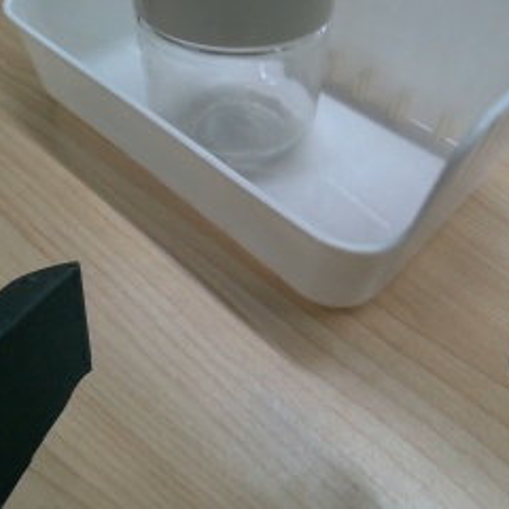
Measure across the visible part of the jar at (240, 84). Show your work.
Actual span ≈ 7.3 cm
Endpoints: (147, 84), (319, 84)
Span in the image = 319 − 147 = 172 px
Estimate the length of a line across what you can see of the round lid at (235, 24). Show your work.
Actual span ≈ 6.3 cm
Endpoints: (149, 24), (323, 24)
Span in the image = 323 − 149 = 174 px
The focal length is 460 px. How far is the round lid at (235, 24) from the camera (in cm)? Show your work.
Depth = focal length × actual span / span in the image = 460 × 6.3 / 174 = 16.7 cm
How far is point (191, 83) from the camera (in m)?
0.18
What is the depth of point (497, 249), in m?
0.21
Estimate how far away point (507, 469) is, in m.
0.15
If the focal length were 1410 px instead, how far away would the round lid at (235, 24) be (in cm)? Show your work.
Depth = focal length × actual span / span in the image = 1410 × 6.3 / 174 = 51.1 cm
